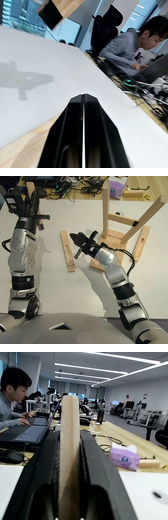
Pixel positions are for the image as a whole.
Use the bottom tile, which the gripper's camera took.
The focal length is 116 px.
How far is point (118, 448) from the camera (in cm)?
58.2
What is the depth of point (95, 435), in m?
1.050
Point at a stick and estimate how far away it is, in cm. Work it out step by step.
Location: (69, 451)
Opposite edges: (59, 457), (79, 457)
Size in the image = 79 - 59 = 20 px
True size ~ 1.2 cm
Distance = focal length * true size / size in the image = 116 * 1.2 / 20 = 7.0 cm
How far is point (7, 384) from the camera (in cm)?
91.4
